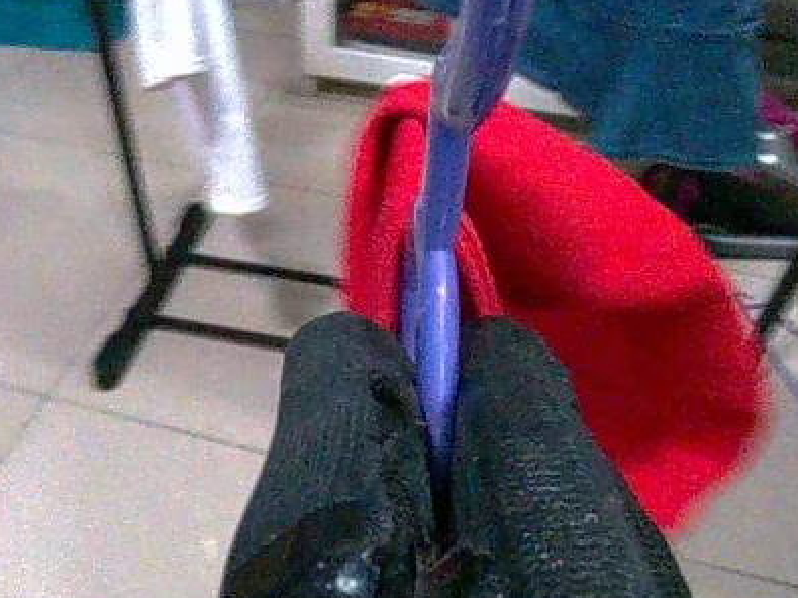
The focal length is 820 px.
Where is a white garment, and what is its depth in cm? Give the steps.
Position in the image: (184, 27)
Edges: (132, 22), (229, 4)
Size in the image = √((229 - 132)² + (22 - 4)²) = 99 px
Real size ≈ 8.6 cm
Depth = focal length · real size / size in the image = 820 · 8.6 / 99 = 71.2 cm
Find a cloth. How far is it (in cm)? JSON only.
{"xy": [641, 37], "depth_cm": 68.0}
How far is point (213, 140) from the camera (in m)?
0.778
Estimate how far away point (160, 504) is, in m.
0.881
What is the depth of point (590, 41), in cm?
74.1
